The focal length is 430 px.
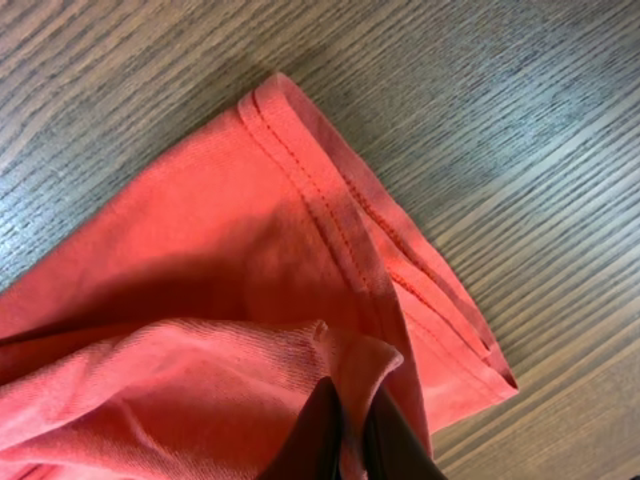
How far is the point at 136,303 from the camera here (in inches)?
6.55

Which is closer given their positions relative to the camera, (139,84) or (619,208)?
(139,84)

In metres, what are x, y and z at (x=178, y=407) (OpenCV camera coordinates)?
(-0.056, 0.067, 0.177)

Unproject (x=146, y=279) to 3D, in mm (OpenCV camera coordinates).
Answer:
(-63, 14, 163)

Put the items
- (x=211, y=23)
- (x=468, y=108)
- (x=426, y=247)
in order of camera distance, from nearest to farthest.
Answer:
(x=211, y=23) < (x=468, y=108) < (x=426, y=247)

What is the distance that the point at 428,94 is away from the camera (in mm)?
149

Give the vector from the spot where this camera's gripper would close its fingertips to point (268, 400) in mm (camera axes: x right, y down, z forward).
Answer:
(-28, 30, 81)

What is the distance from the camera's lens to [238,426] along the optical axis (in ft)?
0.587

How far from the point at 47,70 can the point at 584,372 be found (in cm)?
28.1

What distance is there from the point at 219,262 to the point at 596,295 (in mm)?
183

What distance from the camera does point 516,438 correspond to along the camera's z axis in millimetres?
252

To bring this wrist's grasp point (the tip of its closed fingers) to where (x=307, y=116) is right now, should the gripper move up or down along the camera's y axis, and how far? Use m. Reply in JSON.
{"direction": "up", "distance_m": 0.075}

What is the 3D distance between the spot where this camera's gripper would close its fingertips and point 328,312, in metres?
0.066

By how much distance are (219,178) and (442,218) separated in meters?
0.088

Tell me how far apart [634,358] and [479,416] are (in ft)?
0.318

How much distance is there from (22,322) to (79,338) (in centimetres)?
2.1

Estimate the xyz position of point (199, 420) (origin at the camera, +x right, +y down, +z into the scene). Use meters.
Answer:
(-0.048, 0.073, 0.178)

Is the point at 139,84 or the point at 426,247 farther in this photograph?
the point at 426,247

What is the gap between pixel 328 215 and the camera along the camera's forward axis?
152mm

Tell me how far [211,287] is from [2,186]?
7.3cm

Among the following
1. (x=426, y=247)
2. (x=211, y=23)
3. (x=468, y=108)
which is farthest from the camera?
(x=426, y=247)

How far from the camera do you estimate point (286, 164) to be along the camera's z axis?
145mm

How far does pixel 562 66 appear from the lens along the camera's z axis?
5.91 inches

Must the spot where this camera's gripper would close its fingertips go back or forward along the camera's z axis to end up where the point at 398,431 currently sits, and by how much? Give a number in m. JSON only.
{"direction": "back", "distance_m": 0.028}

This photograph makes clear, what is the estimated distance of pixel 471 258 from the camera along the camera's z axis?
0.606ft

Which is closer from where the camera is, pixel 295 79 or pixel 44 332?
pixel 295 79

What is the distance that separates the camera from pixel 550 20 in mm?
142
